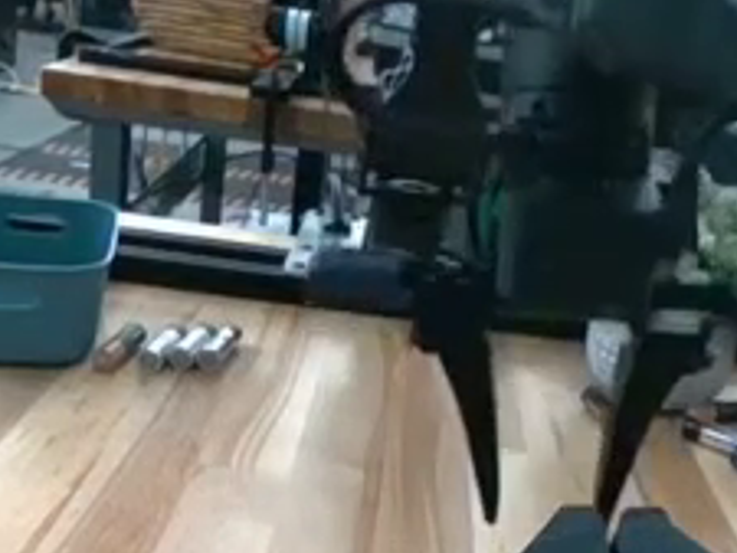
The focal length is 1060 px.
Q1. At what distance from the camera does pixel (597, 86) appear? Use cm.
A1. 33.3 cm

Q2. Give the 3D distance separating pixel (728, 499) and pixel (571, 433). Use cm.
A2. 10.1 cm

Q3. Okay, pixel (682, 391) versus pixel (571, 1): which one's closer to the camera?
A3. pixel (571, 1)

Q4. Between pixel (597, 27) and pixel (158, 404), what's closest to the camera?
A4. pixel (597, 27)

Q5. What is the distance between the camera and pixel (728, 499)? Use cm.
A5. 54.3 cm

